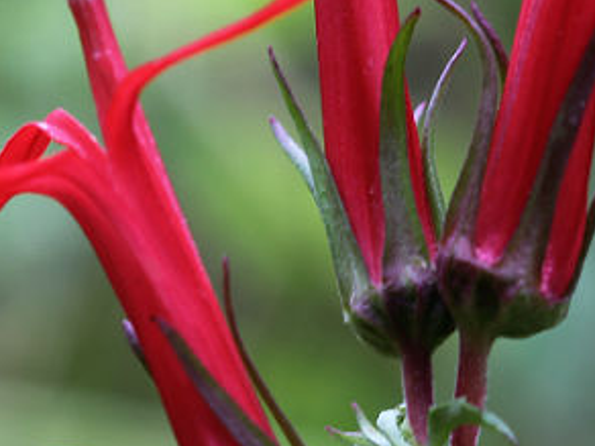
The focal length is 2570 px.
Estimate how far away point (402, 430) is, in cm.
12.1
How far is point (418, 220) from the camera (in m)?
0.122
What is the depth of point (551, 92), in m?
0.123
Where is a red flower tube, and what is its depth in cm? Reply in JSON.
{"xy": [355, 31], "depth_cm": 12.8}
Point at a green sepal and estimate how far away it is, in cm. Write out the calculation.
Position in the image: (406, 216)
Opposite edges: (406, 17), (414, 355)
Apparent size = sqrt((414 - 406)^2 + (355 - 17)^2) = 338 px
Actual size ≈ 1.6 cm
Distance from the camera = focal length * actual size / apparent size = 2570 * 1.6 / 338 = 12.2 cm
